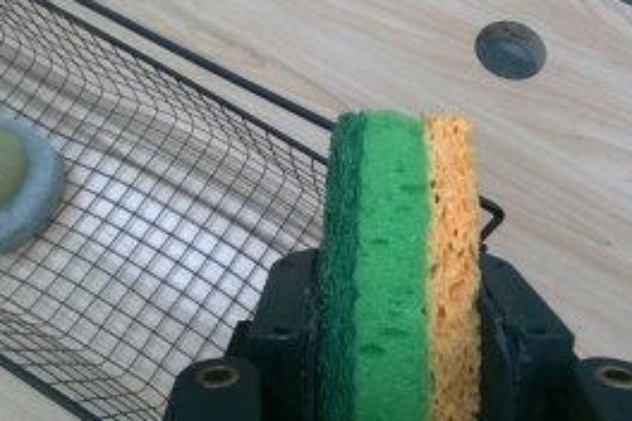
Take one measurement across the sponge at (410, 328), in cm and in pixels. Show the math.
True size ≈ 2.5 cm
Edges: (321, 327), (476, 329)
Size in the image = √((476 − 321)² + (329 − 327)²) = 155 px
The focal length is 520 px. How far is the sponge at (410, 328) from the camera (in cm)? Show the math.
Distance = focal length × true size / size in the image = 520 × 2.5 / 155 = 8.4 cm
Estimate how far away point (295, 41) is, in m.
0.351
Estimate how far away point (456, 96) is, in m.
0.343
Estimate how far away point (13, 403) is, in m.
0.269
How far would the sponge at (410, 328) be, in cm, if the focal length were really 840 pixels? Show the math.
Distance = focal length × true size / size in the image = 840 × 2.5 / 155 = 13.5 cm
